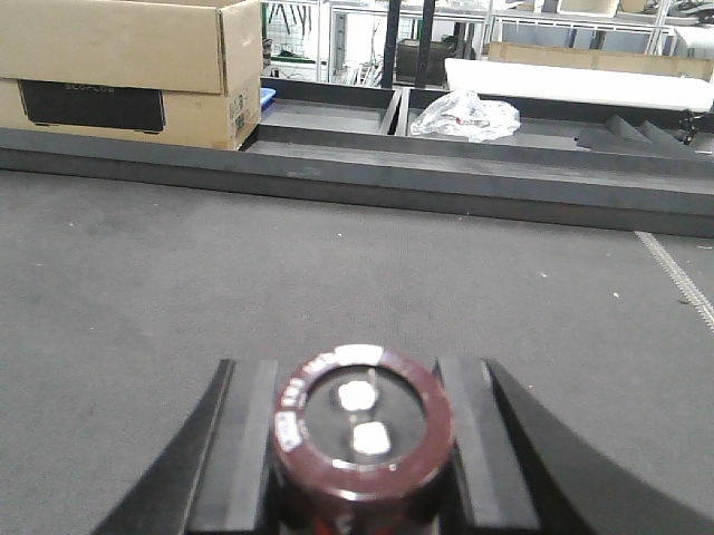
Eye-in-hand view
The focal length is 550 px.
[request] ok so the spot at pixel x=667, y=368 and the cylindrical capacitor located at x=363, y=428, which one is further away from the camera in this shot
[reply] spot at pixel x=667, y=368
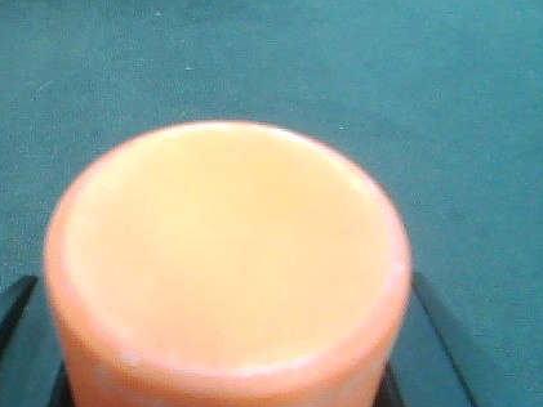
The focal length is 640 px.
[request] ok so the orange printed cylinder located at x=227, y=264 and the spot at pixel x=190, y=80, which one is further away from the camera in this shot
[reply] spot at pixel x=190, y=80
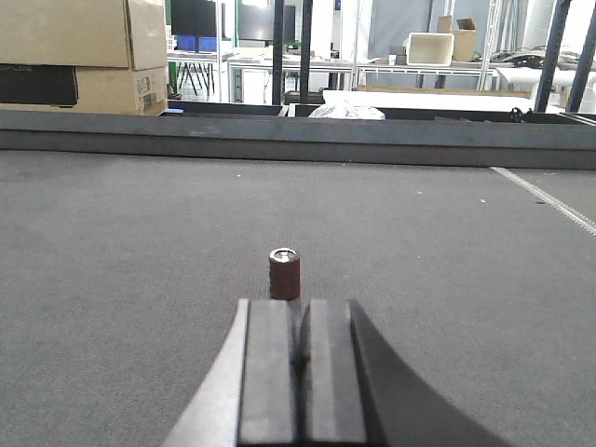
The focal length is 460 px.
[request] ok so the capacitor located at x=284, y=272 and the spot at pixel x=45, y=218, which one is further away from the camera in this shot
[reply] spot at pixel x=45, y=218
